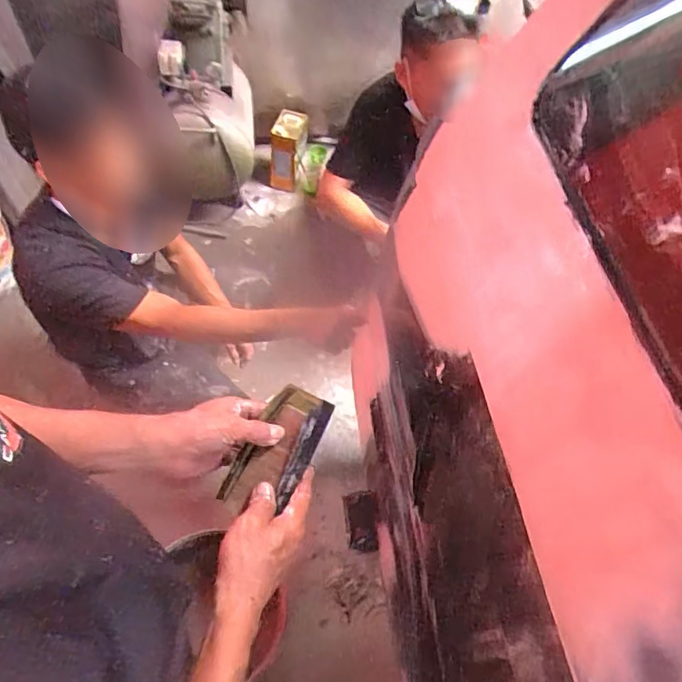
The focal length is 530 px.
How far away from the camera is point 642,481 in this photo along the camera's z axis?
0.333 meters

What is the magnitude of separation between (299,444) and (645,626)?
0.330 meters

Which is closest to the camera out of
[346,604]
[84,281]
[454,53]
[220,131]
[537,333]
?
[537,333]

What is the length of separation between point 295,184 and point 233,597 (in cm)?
185.3

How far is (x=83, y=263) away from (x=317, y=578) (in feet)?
3.114

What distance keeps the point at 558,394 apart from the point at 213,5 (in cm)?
144.9

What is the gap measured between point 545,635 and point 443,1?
1.222 meters

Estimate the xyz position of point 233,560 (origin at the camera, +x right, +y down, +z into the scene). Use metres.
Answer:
(-0.094, 0.191, 0.461)

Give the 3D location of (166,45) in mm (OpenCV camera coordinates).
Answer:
(-484, -818, 1465)

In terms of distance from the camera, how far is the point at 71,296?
97.9 centimetres

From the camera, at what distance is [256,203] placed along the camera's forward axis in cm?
204.1

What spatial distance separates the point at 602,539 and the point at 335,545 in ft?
3.666

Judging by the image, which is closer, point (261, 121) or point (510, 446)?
point (510, 446)

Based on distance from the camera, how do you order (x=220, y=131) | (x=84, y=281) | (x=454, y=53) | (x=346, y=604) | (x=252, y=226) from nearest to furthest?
1. (x=84, y=281)
2. (x=454, y=53)
3. (x=346, y=604)
4. (x=220, y=131)
5. (x=252, y=226)

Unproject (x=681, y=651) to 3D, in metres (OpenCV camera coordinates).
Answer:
(0.195, 0.177, 0.302)

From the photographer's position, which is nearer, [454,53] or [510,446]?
[510,446]

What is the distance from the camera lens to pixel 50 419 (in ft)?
1.592

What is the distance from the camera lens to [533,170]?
0.488 metres

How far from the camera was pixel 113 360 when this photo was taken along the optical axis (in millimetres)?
1258

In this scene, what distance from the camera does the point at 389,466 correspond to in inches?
29.98

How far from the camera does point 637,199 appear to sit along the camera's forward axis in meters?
0.387

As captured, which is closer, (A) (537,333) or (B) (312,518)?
(A) (537,333)

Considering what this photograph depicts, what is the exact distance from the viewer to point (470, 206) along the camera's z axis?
53.2 cm
